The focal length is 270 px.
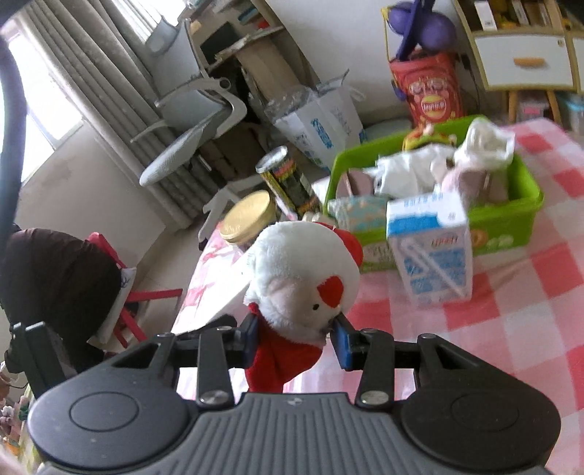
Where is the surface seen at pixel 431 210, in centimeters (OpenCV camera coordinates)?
(10.3, -3.3, 18.3)

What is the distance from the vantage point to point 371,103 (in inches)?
46.10

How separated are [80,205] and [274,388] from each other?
1.77 metres

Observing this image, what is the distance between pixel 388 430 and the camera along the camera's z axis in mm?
45

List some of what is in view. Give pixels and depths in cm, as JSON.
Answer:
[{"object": "milk carton", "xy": [430, 248], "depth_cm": 18.5}, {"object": "green basket", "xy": [504, 216], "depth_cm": 18.5}]

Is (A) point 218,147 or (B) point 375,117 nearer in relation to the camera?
(B) point 375,117

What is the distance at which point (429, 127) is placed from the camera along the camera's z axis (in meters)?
0.29

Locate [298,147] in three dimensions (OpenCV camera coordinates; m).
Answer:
(0.019, -0.482, 1.173)

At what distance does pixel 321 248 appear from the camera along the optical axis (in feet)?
0.39

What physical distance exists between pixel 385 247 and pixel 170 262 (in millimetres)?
1457

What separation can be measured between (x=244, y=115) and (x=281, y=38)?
521 mm

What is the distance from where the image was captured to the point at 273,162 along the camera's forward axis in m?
0.36

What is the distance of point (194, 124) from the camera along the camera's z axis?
120.0 cm

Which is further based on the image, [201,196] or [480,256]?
[201,196]

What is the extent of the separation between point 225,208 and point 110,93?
1.03 m

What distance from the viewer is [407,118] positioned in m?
1.12

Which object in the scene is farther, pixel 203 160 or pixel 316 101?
pixel 203 160

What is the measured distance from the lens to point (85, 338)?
0.80 meters
